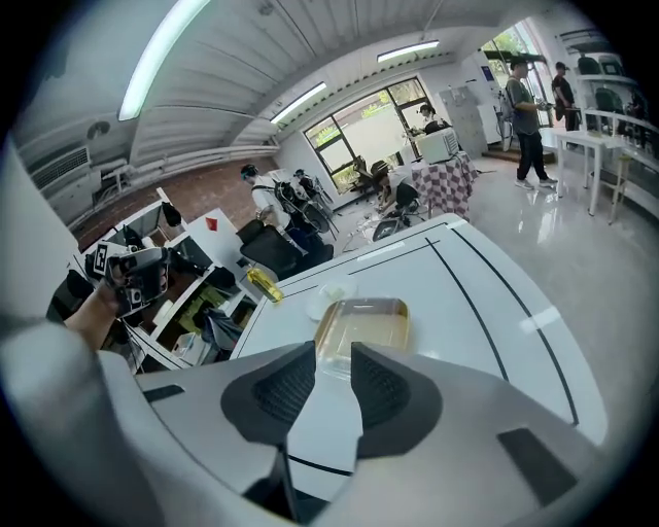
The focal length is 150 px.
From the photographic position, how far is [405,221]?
201.6 cm

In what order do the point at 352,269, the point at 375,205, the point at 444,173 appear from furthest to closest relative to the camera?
the point at 375,205 > the point at 444,173 > the point at 352,269

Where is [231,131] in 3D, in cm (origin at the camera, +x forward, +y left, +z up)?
(211.7, 190.2, 252.0)

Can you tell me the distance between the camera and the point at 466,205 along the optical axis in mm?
1236

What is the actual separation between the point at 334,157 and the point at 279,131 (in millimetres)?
1716

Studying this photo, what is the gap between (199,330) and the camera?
124.0 centimetres

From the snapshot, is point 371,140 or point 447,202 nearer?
point 447,202

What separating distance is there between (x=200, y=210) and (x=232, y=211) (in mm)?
592

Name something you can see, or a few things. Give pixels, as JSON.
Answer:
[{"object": "big windows", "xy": [360, 139]}]

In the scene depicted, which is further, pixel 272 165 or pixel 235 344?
pixel 272 165

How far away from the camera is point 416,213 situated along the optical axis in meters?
2.184

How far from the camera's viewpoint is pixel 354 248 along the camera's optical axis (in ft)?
7.786

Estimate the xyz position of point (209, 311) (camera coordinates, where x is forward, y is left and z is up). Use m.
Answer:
(0.945, 0.888, -0.344)

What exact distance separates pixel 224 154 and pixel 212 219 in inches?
69.64

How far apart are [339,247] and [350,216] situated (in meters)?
1.309

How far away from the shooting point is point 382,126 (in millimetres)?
3326

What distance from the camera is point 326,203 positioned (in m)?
4.265

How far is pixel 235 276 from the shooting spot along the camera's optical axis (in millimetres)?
1641
